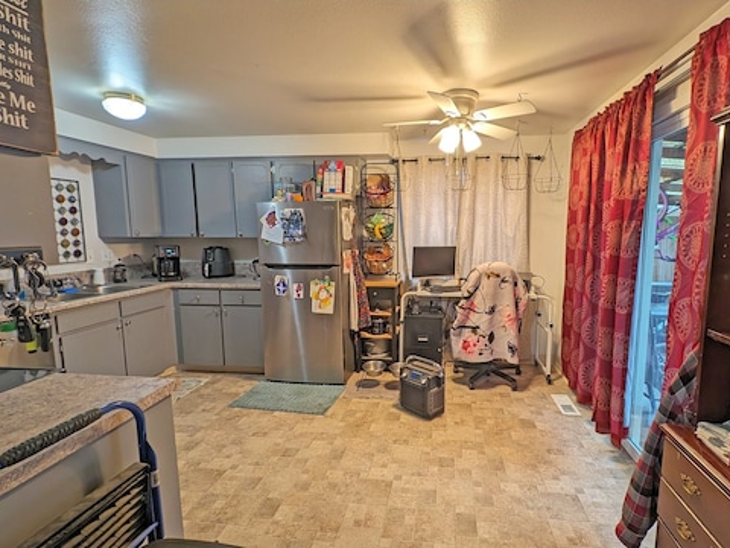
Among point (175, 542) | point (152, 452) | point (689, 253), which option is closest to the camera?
point (175, 542)

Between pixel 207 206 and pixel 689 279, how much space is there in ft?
13.5

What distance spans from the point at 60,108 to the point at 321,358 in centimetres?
287

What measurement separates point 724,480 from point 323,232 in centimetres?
298

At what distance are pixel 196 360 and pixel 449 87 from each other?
11.3 ft

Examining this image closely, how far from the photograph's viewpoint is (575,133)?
10.4 feet

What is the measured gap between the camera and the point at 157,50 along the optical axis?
2.15m

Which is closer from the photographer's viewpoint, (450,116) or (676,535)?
(676,535)

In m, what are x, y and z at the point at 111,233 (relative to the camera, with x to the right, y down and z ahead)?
(-2.44, -0.40, 4.11)

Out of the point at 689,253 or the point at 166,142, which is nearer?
the point at 689,253

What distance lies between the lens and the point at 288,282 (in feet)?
11.8

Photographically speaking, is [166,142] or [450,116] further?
[166,142]

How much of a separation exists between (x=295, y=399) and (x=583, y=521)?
227cm

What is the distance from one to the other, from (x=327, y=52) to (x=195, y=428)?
2634 millimetres

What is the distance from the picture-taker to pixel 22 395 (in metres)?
1.33

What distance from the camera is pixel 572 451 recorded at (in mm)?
2368

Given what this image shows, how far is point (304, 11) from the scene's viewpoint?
1688 millimetres

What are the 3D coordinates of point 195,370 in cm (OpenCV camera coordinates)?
(-169, 98, 418)

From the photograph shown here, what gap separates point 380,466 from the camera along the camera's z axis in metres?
2.35

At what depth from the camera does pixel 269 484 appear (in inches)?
89.2

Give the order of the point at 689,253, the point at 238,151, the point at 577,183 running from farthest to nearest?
the point at 238,151, the point at 577,183, the point at 689,253

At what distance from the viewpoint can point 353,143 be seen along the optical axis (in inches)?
151

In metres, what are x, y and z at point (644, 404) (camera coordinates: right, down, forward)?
(1.81, 0.84, 2.33)
